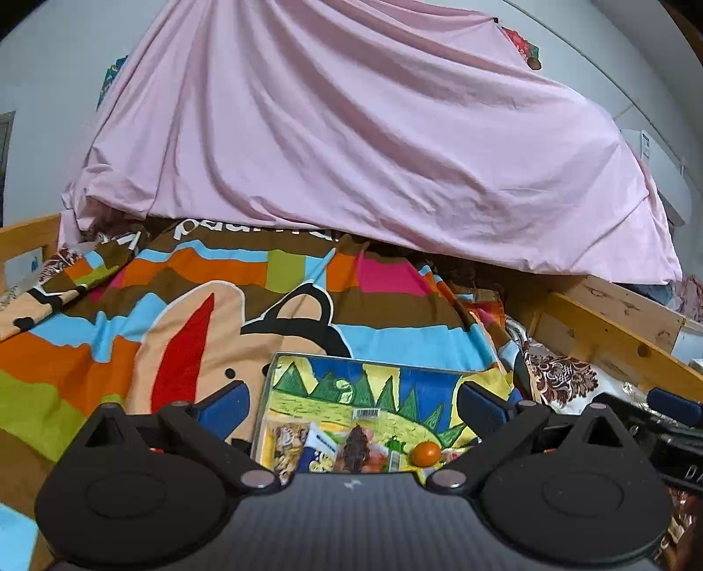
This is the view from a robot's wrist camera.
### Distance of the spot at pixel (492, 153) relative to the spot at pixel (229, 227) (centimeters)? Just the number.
53.7

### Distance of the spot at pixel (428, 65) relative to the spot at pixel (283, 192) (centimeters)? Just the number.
42.5

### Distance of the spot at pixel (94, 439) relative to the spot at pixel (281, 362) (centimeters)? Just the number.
36.1

